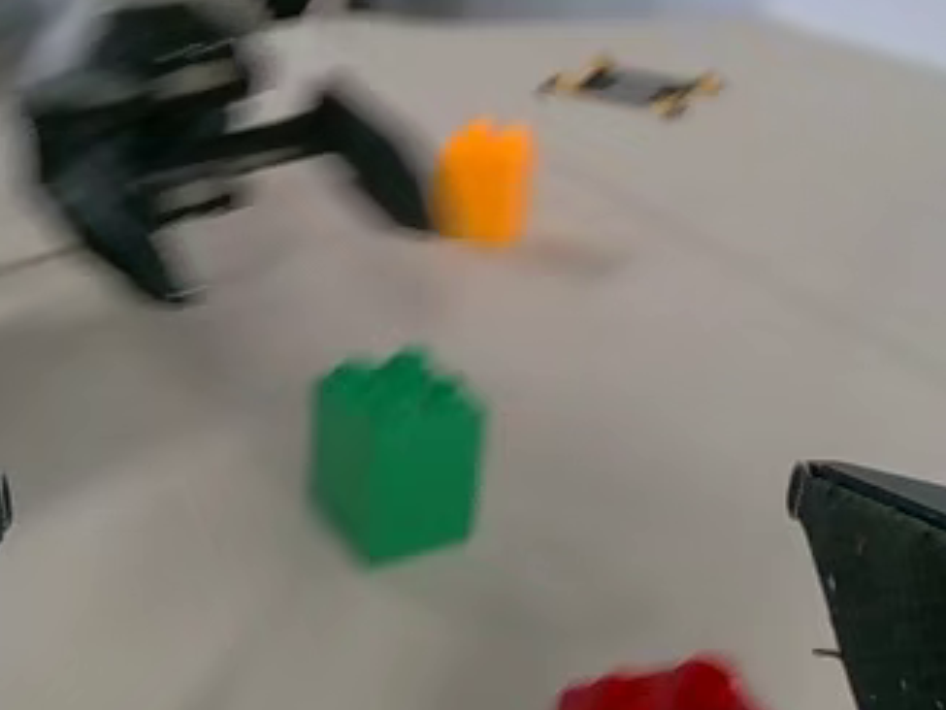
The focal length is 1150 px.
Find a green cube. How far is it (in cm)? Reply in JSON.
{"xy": [400, 432], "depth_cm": 26.5}
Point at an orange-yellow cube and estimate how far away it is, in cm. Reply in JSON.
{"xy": [490, 167], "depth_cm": 44.2}
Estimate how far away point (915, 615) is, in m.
0.084
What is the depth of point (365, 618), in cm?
26.5
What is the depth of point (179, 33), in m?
0.349
